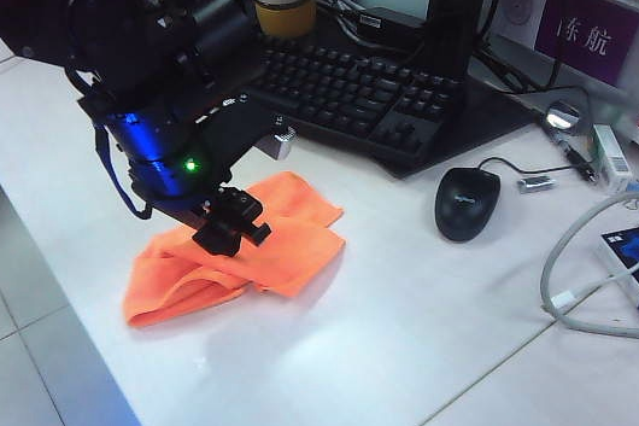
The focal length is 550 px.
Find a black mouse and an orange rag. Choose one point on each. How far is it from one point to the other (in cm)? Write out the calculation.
Black mouse: at (469, 192), depth ~ 56.7 cm
Orange rag: at (176, 278), depth ~ 52.2 cm
Offset in the image plane ~ 30.5 cm
Depth offset = 56.7 - 52.2 = 4.5 cm
Distance = sqrt(offset in the image plane**2 + depth offset**2) = sqrt(30.5**2 + 4.5**2) = 30.8 cm
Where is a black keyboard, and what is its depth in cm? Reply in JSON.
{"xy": [375, 108], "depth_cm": 65.3}
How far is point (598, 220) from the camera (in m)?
0.578
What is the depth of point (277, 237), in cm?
55.6
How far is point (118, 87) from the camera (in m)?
0.319
